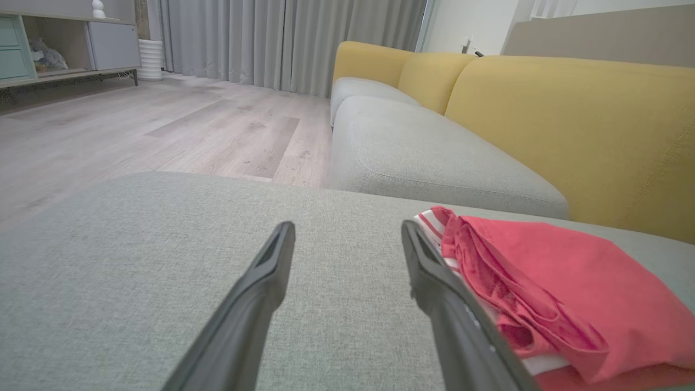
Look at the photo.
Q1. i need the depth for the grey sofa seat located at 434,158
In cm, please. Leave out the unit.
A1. 64.3

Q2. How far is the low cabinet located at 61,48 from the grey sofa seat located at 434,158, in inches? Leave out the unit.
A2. 102.2

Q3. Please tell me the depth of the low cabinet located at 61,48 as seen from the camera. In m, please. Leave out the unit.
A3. 1.737

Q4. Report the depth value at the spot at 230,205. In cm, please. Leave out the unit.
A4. 29.2

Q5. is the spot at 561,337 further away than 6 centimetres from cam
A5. yes

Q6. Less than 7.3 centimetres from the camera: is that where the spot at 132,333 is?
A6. no

